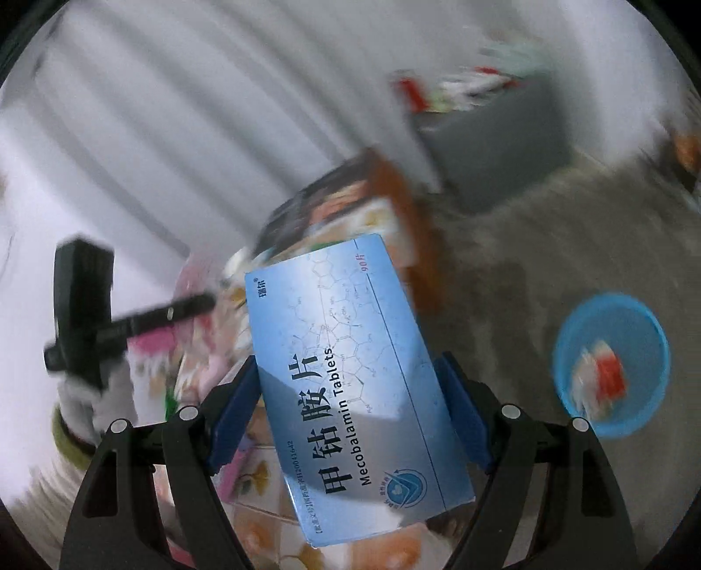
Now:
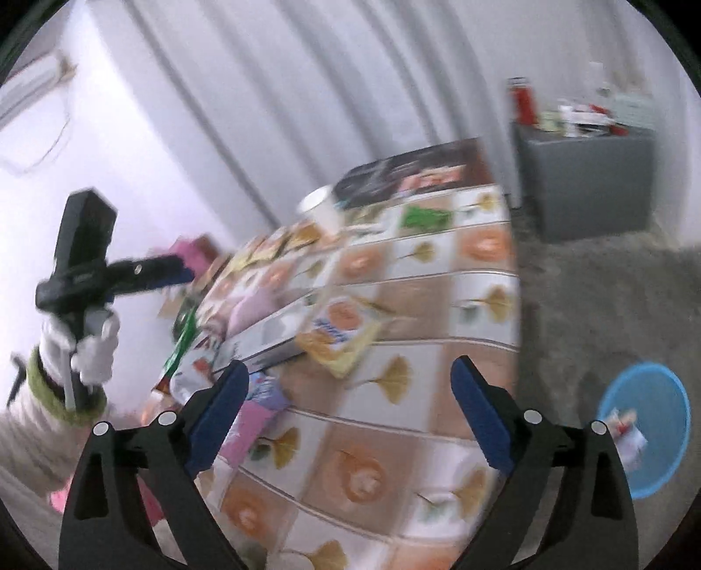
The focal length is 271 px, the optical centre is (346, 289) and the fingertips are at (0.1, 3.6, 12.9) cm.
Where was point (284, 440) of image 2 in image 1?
[258, 473]
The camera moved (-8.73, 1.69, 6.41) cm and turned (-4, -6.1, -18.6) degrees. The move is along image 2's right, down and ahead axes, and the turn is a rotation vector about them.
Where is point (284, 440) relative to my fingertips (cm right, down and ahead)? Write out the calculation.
Match in image 1: (258, 473)
Lens distortion: too large to triangulate
Depth ≈ 25.4 cm
Right of the camera ≈ -6.8 cm
Down from the camera ≈ 16.3 cm
From the fingertips = (right, down, depth) - fingertips = (-6.8, 16.3, 25.4) - (0.1, 3.6, 12.9) = (-6.9, 12.7, 12.5) cm
Between the fingers? no
